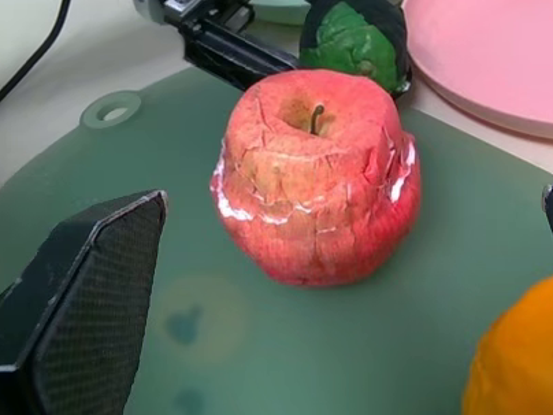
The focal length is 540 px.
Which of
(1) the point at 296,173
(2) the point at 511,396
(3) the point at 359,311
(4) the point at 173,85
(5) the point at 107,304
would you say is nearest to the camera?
(5) the point at 107,304

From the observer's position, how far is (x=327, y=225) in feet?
0.576

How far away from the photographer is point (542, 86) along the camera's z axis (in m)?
0.263

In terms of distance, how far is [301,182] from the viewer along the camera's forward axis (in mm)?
172

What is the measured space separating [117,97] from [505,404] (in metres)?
0.275

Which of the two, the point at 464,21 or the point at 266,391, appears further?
the point at 464,21

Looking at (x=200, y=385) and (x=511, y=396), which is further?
(x=200, y=385)

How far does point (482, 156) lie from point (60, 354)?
219 millimetres

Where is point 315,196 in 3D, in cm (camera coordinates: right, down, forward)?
(1.3, -0.4, 17.3)

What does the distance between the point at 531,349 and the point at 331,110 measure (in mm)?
99

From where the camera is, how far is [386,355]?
0.188 metres

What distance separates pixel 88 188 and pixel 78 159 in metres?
0.027

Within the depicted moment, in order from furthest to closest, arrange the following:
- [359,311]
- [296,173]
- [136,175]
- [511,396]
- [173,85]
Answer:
[173,85] > [136,175] > [359,311] > [296,173] > [511,396]

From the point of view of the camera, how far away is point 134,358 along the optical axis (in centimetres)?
8.8

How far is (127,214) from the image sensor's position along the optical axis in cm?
8.5

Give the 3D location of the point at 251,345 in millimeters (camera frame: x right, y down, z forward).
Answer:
(-9, 51, 203)

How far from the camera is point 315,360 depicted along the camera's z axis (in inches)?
7.61

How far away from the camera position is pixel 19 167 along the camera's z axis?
304mm

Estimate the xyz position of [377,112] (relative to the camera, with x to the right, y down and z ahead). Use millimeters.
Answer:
(34, -32, 181)

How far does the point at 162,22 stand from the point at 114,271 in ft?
0.700

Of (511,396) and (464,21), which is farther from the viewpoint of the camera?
(464,21)

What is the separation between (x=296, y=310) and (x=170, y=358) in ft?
0.164

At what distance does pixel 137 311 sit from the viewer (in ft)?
0.287
